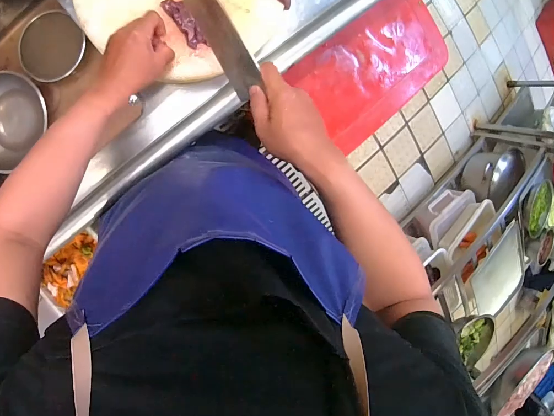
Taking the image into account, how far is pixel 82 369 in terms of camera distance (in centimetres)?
16.2

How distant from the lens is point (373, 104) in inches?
37.08

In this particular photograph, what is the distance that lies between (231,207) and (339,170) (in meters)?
0.172

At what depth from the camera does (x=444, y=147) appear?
1740 millimetres

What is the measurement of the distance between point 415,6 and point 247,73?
845 mm

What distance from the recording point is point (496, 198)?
1427mm

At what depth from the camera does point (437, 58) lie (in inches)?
39.68

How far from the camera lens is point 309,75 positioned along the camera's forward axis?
34.81 inches

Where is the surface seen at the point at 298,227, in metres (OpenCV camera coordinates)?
(0.021, 0.019, 0.320)

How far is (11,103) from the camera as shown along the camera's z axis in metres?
0.723

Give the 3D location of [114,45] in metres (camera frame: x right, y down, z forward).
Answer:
(-0.206, -0.216, 0.376)

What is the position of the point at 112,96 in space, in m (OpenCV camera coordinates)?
(-0.207, -0.143, 0.382)

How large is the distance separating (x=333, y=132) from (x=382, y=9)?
422 millimetres

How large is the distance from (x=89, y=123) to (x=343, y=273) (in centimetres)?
33.5

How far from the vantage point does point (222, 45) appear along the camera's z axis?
0.429 meters

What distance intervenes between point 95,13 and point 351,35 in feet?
2.345

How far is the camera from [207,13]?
40.0 centimetres
